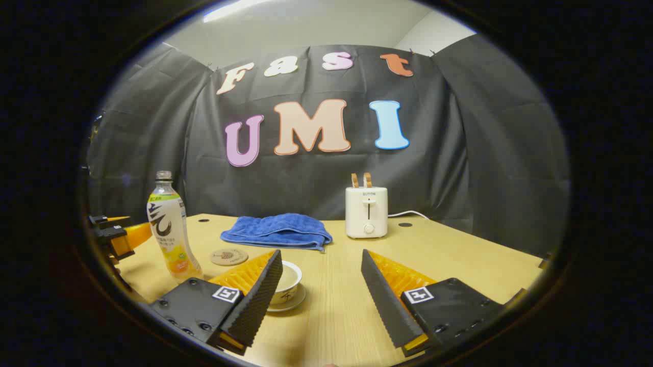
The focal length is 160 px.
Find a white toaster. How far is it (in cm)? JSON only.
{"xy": [366, 212], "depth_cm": 47.4}
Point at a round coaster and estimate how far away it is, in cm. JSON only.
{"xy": [229, 256], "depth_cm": 31.8}
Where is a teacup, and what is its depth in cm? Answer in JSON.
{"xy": [290, 280], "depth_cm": 19.7}
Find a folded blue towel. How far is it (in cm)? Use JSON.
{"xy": [278, 229], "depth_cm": 46.0}
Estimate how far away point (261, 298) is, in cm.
7.8
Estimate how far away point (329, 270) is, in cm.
29.9
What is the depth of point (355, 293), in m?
0.211
